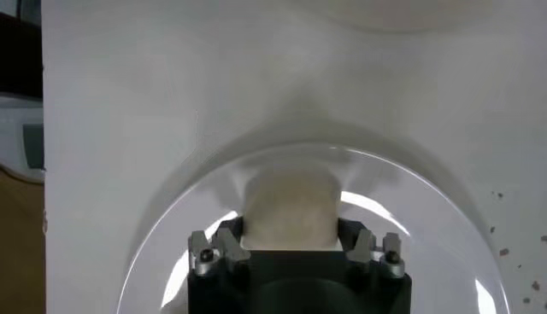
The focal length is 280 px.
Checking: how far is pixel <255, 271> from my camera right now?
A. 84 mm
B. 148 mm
B

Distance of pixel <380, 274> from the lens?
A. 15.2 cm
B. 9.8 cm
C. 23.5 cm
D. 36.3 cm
A

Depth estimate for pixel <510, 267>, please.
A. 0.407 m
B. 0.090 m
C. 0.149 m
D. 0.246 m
D

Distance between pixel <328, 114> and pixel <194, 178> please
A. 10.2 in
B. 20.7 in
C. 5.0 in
C

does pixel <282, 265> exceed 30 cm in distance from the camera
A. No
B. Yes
A

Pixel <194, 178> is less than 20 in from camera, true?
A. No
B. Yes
B

